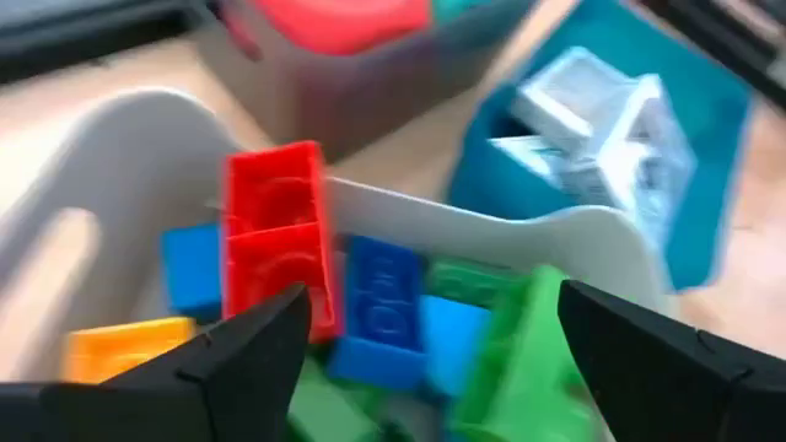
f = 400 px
Input: Before approaching the red brick, how far must I move horizontally and vertically to be lined up? Answer in a sentence.
Output: Aligning the claw with the red brick in the gripper's frame takes 1.9 in left and 0.4 in up.
